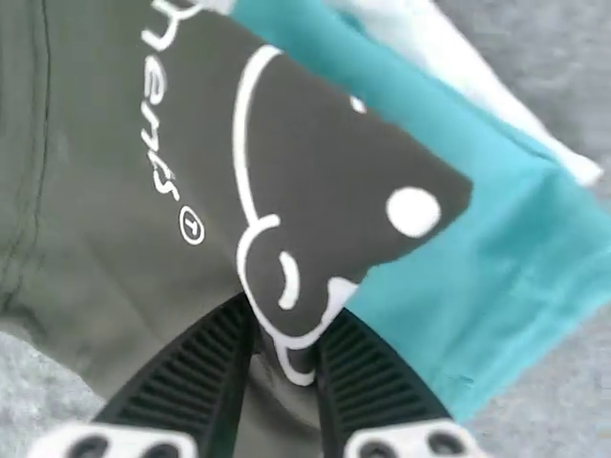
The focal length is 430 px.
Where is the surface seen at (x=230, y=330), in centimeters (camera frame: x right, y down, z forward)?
(-1.8, 2.7, 10.9)

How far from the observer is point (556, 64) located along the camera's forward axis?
0.572 feet

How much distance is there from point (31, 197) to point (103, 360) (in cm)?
8.3

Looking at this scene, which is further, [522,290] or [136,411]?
[522,290]

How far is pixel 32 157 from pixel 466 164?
0.182m

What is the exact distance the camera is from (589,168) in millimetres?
176

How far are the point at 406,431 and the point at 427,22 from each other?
149 millimetres

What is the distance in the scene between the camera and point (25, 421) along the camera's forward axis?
24.8 centimetres

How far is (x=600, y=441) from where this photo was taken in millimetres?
220

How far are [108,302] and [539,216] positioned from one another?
19.1 centimetres

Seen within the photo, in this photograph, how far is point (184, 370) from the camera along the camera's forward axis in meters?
0.094

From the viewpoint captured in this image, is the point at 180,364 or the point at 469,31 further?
the point at 469,31

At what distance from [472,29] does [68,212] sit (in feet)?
0.618

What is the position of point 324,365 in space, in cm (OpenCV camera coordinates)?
(0.5, 3.2, 9.9)

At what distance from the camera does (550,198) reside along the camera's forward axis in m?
0.162

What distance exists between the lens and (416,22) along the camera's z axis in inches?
6.58

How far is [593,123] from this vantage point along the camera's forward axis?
178 millimetres

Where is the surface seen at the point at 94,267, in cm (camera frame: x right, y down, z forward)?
(-9.6, 2.0, 20.4)

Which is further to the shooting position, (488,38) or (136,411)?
(488,38)

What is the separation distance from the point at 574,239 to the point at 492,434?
0.121 meters

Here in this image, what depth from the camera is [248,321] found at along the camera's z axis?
0.382 feet
